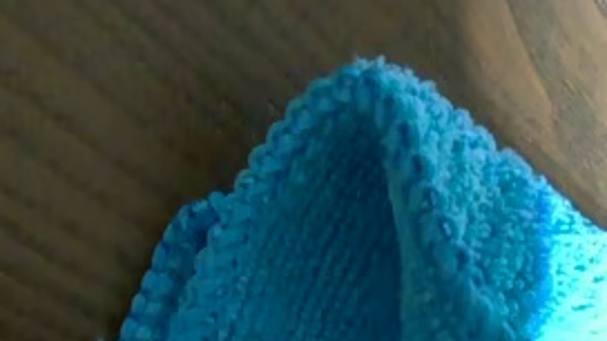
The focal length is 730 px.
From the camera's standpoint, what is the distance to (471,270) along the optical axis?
3.16 inches

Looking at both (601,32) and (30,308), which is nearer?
(30,308)

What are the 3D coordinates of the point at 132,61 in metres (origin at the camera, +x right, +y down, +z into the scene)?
(-0.019, -0.012, 0.080)

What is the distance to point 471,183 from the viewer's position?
105mm

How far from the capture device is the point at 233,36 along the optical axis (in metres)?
0.088

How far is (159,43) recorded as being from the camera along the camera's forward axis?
0.082m

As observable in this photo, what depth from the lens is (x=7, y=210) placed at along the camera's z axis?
0.074m

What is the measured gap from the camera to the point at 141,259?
0.274 ft

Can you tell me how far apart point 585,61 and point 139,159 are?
0.087 m

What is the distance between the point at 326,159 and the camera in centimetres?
8.8

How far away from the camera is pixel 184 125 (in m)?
0.085

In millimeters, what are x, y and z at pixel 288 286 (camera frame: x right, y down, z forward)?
(-2, 14, 88)

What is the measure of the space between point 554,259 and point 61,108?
0.285 feet

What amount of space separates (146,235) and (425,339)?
34 mm

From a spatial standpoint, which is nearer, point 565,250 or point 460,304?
point 460,304

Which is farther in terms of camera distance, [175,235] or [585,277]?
[585,277]

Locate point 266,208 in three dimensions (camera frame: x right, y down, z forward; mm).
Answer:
(-4, 5, 85)

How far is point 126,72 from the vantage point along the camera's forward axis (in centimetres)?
8.0
